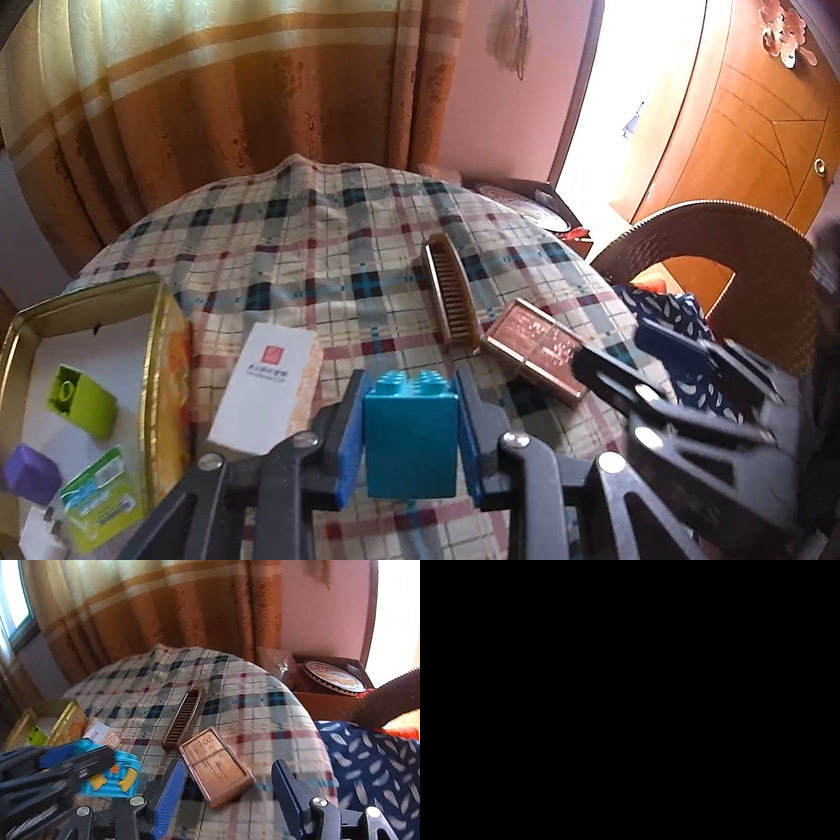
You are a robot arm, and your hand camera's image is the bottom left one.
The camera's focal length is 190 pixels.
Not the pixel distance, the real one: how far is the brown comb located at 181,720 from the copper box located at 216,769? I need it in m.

Somewhere around 0.082 metres.

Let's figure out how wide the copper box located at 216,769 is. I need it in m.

Around 0.041 metres, I'd say.

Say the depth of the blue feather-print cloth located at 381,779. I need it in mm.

182 millimetres from the camera.

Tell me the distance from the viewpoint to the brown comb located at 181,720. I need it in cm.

It's roughly 21.5 centimetres from the lens.

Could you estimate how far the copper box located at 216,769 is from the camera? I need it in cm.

The copper box located at 216,769 sits about 15.6 centimetres away.

